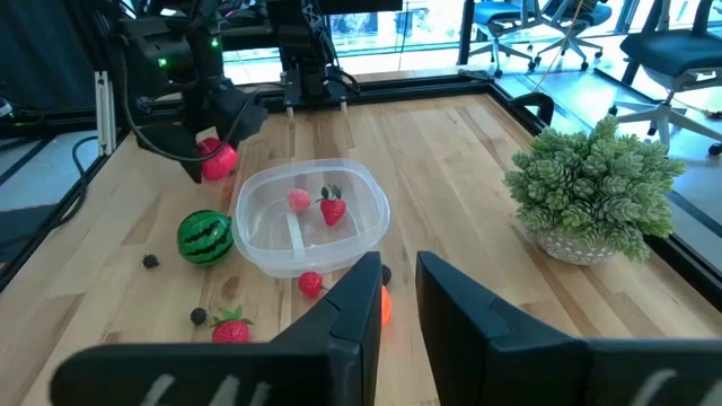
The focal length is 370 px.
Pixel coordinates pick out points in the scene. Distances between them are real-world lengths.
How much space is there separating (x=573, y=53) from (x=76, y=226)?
4.072 meters

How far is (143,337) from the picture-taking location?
1.146ft

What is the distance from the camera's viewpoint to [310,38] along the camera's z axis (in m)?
0.645

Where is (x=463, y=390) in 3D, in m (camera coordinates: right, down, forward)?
(0.018, 0.035, 0.068)

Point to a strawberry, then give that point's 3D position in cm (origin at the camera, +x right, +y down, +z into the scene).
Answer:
(333,209), at (-4.2, 0.7, 44.9)

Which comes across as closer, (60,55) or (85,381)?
(85,381)

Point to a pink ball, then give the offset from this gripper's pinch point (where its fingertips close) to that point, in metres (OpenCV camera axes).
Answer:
[296,200], offset (-0.104, -0.023, 0.369)

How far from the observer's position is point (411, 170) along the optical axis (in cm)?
55.7

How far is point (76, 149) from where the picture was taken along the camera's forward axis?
640 mm

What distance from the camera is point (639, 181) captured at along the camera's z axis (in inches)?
12.66

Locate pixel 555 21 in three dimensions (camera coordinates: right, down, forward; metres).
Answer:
(1.771, -1.711, 3.417)

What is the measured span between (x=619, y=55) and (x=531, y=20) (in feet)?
2.948

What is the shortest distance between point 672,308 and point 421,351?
0.252 meters

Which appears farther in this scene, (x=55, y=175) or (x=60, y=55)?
(x=60, y=55)

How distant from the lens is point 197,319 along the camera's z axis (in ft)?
1.157

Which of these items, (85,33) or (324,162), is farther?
(85,33)

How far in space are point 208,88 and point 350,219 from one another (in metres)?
0.233

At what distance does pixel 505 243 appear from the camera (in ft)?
1.420

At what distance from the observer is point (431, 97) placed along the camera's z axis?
0.778 metres
